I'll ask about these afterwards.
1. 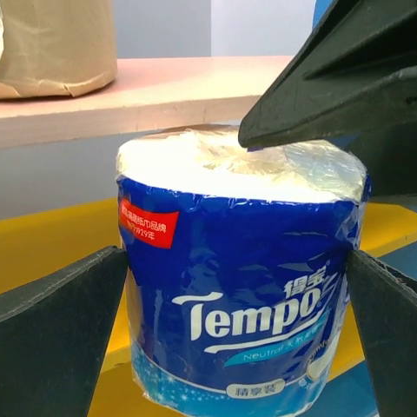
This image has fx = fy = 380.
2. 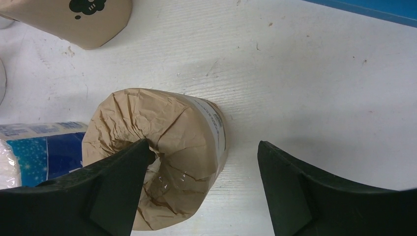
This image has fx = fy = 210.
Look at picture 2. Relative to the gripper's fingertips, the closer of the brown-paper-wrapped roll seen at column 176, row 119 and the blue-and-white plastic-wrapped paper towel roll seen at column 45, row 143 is the brown-paper-wrapped roll.
